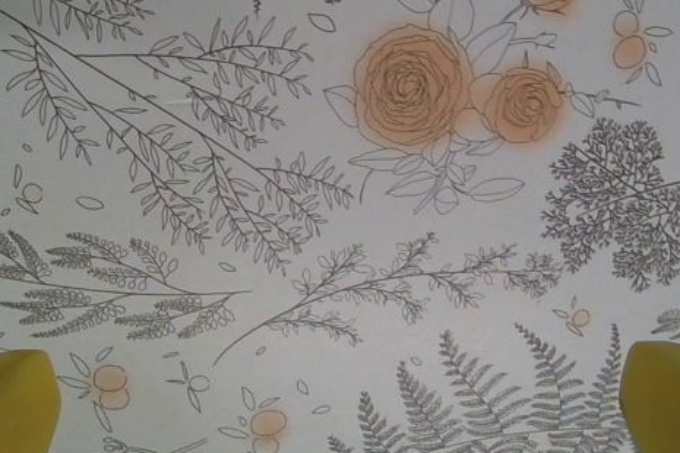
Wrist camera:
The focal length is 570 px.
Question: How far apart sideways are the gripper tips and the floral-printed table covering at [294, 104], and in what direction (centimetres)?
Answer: Left by 1.3 centimetres

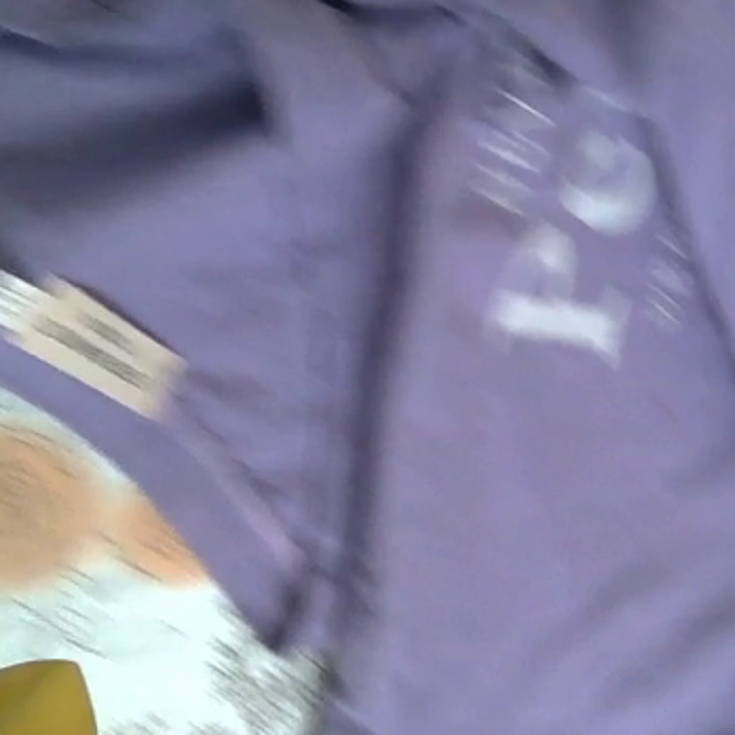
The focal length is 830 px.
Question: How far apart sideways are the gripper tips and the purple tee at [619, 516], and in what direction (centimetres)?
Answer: Right by 5.2 centimetres

